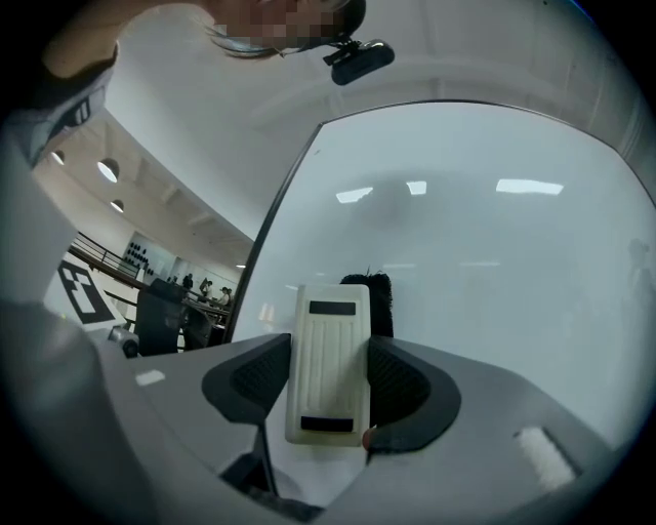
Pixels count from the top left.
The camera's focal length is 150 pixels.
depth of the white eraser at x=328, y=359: 8 centimeters.
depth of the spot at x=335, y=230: 17 centimeters.
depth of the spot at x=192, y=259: 277 centimeters.
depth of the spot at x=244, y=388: 5 centimeters.
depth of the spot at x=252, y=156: 183 centimeters.
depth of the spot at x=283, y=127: 167 centimeters.
